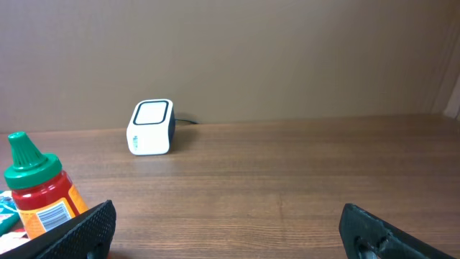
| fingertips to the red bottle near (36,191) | 200 millimeters. |
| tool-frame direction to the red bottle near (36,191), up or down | Down. |
